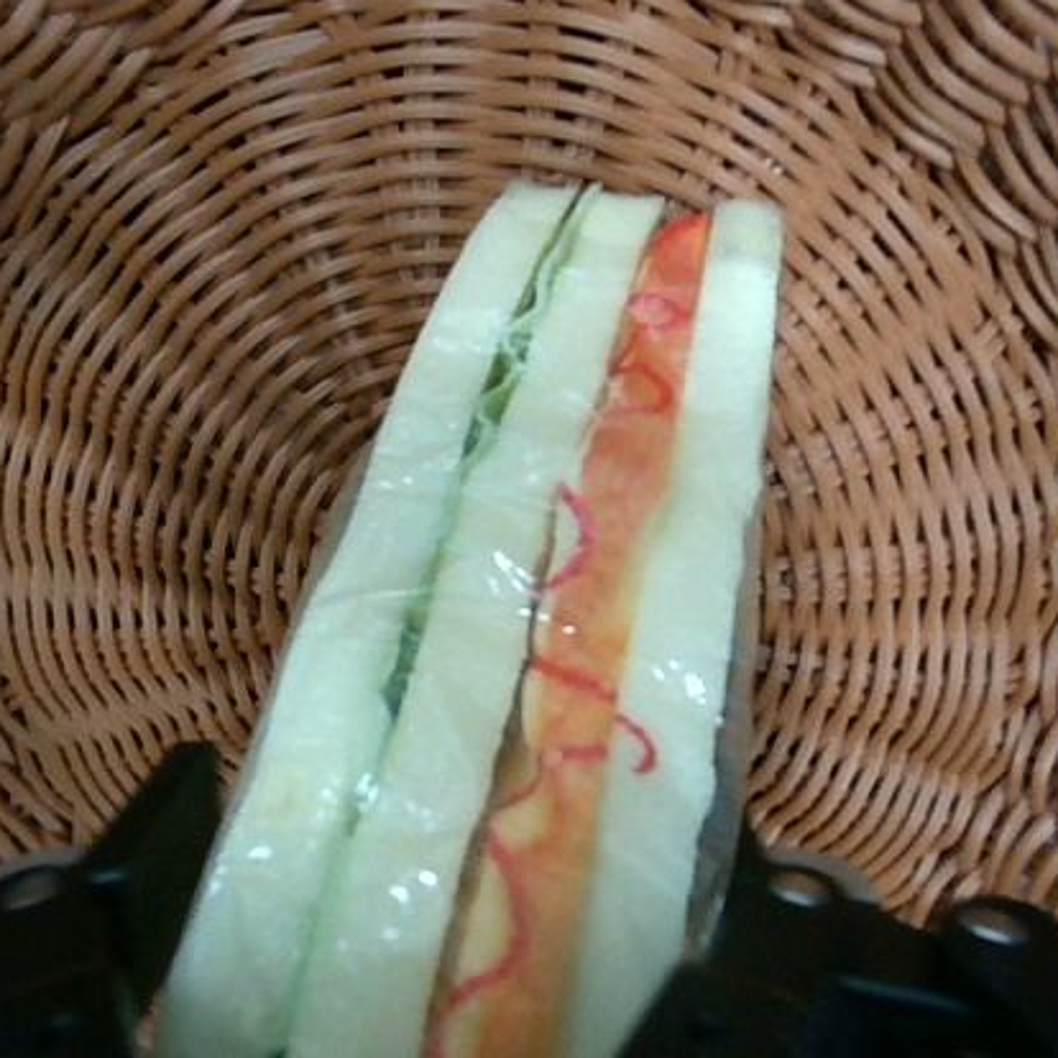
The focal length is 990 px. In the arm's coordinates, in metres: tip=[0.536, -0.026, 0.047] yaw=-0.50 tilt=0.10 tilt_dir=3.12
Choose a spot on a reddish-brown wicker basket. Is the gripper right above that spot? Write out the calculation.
Reddish-brown wicker basket: at (14, 341)
Spot straight below the gripper: (479, 689)
Offset right in the picture ≈ -0.089 m
Offset up in the picture ≈ 0.069 m
Picture right, in the arm's axes = (cos(yaw), sin(yaw)) = (cos(-0.50), sin(-0.50)) = (0.878, -0.479)
Picture up, in the arm's axes = (-sin(yaw), cos(yaw)) = (0.479, 0.878)
Move = offset right × picture right + offset up × picture up = -0.089 × (0.878, -0.479) + 0.069 × (0.479, 0.878) = (-0.045, 0.103) m
Target = tip + move = (0.536, -0.026) + (-0.045, 0.103) = (0.491, 0.077) m
Length of the move = √((-0.045)² + 0.103²) = 0.112 m
Lined up (within 0.02 m)? 0.112 ≥ 0.02, so no
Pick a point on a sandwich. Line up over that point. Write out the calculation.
Sandwich: at (525, 652)
Spot straight below the gripper: (479, 689)
Offset right in the picture ≈ 0.016 m
Offset up in the picture ≈ 0.040 m
Picture right, in the arm's axes = (cos(yaw), sin(yaw)) = (cos(-0.50), sin(-0.50)) = (0.878, -0.479)
Picture up, in the arm's axes = (-sin(yaw), cos(yaw)) = (0.479, 0.878)
Move = offset right × picture right + offset up × picture up = 0.016 × (0.878, -0.479) + 0.040 × (0.479, 0.878) = (0.033, 0.027) m
Target = tip + move = (0.536, -0.026) + (0.033, 0.027) = (0.569, 0.001) m
Length of the move = √(0.033² + 0.027²) = 0.043 m
Already lined up (within 0.02 m)? 0.043 ≥ 0.02, so no
